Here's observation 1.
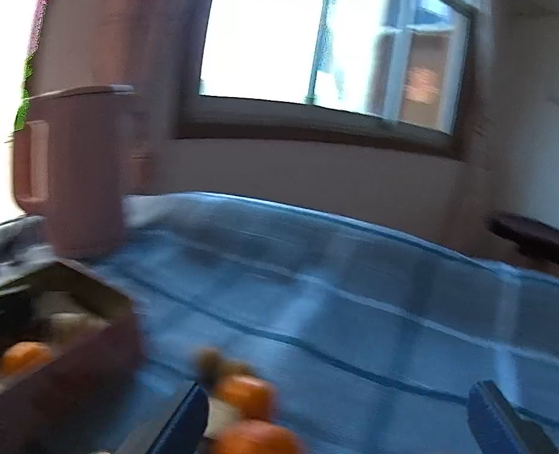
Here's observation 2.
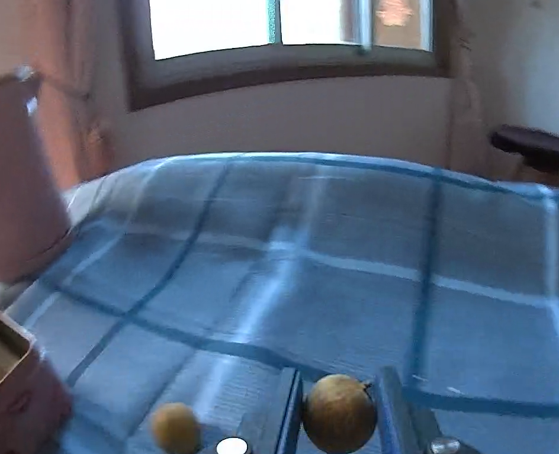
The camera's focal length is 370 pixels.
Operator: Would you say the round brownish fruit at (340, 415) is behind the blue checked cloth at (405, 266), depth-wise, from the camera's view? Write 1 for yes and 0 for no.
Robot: 0
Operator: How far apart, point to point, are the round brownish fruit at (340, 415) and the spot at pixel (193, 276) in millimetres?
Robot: approximately 208 mm
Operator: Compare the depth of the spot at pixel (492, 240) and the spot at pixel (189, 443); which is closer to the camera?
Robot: the spot at pixel (189, 443)
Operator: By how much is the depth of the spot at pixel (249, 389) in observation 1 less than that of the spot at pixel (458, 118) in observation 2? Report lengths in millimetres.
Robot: 1839 mm
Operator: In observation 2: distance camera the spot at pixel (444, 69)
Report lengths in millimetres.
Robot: approximately 1923 mm
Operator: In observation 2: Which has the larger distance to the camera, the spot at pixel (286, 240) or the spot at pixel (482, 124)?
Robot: the spot at pixel (482, 124)
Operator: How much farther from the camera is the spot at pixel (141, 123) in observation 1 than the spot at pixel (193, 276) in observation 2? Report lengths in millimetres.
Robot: 757 mm
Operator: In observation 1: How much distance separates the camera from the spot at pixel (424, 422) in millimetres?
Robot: approximately 213 mm
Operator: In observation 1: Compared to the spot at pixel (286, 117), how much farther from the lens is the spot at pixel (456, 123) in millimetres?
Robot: approximately 599 mm
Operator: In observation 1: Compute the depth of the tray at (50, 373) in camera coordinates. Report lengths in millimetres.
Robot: approximately 186 mm
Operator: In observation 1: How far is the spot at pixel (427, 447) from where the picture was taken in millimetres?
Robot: approximately 188 mm
